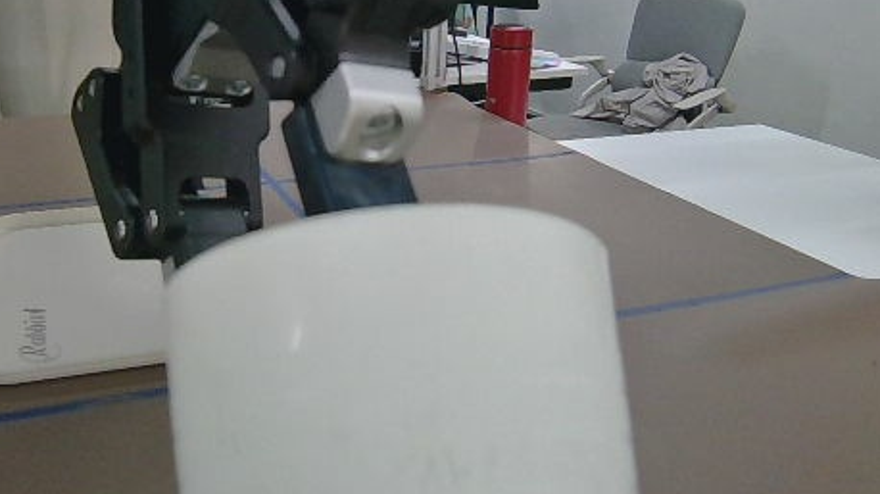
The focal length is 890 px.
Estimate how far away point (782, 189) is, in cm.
132.1
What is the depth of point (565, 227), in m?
0.14
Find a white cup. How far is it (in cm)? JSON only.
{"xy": [400, 412], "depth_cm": 12.2}
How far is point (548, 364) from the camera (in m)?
0.13
